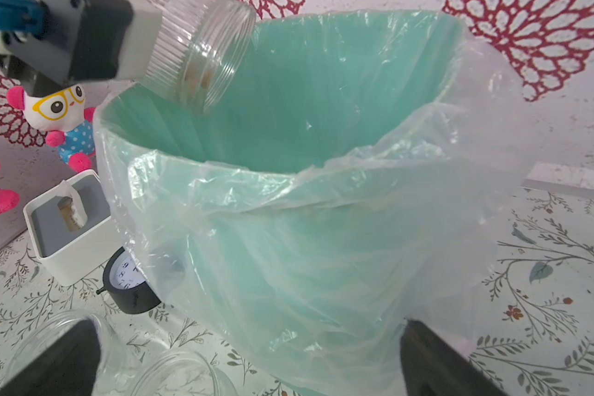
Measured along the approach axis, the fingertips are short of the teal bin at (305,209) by 3 cm.
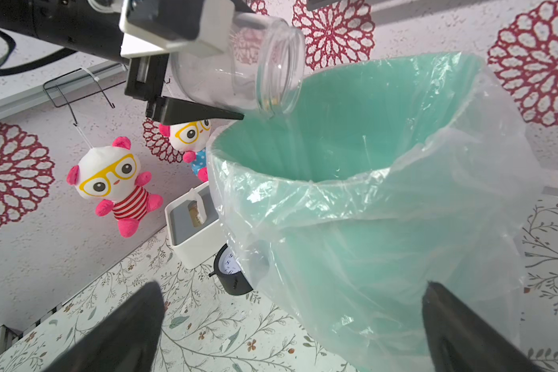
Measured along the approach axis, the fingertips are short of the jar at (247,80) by 15 cm.
